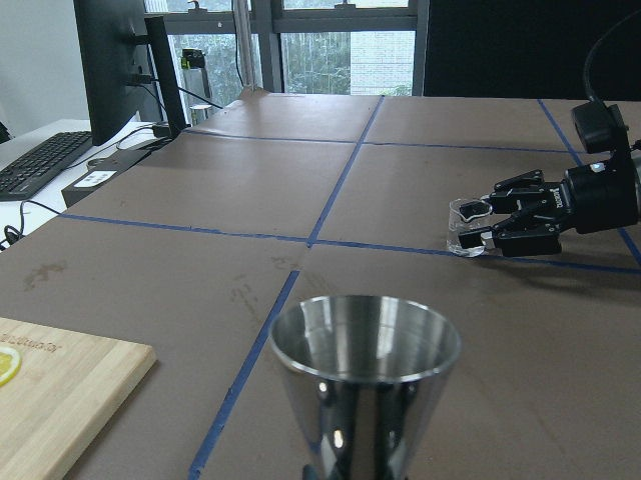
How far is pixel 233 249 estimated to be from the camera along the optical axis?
60.6 cm

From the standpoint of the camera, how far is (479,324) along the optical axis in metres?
0.464

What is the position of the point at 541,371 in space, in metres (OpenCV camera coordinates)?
(0.193, 0.113, 0.408)

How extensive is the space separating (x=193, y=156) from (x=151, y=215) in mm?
252

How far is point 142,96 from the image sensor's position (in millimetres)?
1125

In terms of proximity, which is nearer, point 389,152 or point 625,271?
point 625,271

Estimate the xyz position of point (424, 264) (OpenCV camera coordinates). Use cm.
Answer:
(12.4, 2.6, 56.1)

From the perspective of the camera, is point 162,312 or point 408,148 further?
point 408,148

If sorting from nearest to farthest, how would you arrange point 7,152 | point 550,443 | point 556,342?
point 550,443
point 556,342
point 7,152

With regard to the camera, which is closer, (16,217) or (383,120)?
(16,217)

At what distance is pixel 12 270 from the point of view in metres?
0.578

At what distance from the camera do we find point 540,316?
0.471 meters

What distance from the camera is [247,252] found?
598mm

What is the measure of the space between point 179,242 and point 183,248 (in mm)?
18

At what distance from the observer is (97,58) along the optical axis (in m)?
0.844

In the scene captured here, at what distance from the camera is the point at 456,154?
2.861 ft

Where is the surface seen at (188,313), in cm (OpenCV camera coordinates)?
(-14.1, 7.5, 49.6)

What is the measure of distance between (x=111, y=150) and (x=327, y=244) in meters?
0.895

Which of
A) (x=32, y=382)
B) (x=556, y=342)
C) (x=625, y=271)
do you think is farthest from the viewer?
(x=625, y=271)

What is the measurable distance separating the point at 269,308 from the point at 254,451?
0.171 m

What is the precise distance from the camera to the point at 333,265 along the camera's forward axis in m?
0.566

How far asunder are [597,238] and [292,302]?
40.2 cm

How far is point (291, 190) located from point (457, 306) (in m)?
0.363
